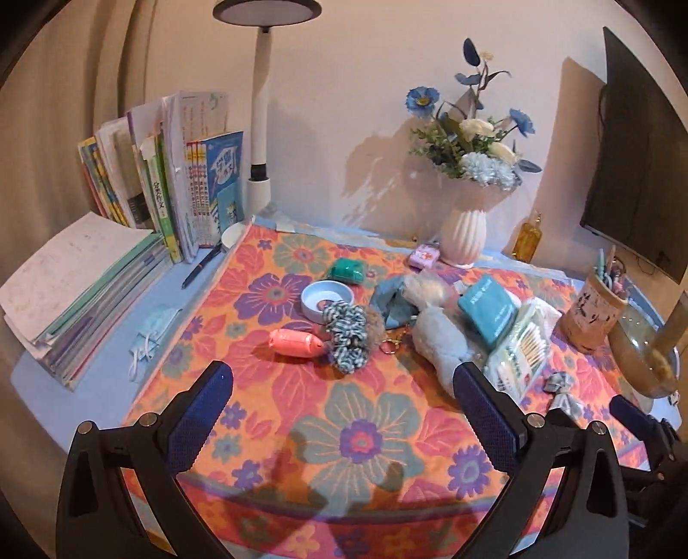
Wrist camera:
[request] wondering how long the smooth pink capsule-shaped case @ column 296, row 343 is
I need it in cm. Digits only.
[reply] 5.8
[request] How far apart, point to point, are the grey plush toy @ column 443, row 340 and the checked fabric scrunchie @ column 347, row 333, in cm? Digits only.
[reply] 10.1
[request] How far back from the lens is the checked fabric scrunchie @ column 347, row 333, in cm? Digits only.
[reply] 24.8
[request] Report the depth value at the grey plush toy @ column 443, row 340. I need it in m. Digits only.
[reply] 0.256
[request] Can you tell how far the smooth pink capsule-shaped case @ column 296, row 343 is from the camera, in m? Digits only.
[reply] 0.251
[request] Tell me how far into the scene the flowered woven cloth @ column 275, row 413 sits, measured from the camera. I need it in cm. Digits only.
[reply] 22.3
